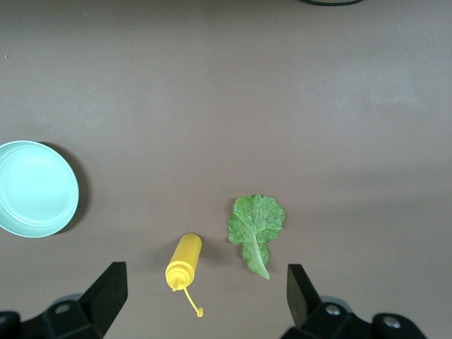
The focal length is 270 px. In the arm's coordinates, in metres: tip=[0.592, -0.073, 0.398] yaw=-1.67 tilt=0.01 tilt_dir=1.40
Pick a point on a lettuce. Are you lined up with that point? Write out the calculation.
Lettuce: pixel (256, 224)
Going straight down, the gripper lands at: (223, 177)
Error right in the picture ≈ 0.067 m
Error up in the picture ≈ -0.094 m
Picture right, in the arm's axes = (cos(yaw), sin(yaw)) = (cos(-1.67), sin(-1.67)) = (-0.099, -0.995)
Picture up, in the arm's axes = (-sin(yaw), cos(yaw)) = (0.995, -0.099)
Move = error right * picture right + error up * picture up = 0.067 * (-0.099, -0.995) + (-0.094) * (0.995, -0.099) = (-0.100, -0.057) m
Target = tip + move = (0.592, -0.073) + (-0.100, -0.057) = (0.492, -0.130) m
Distance to move = sqrt((-0.100)^2 + (-0.057)^2) = 0.115 m
Lined up (within 0.02 m)? 0.115 >= 0.02, so no
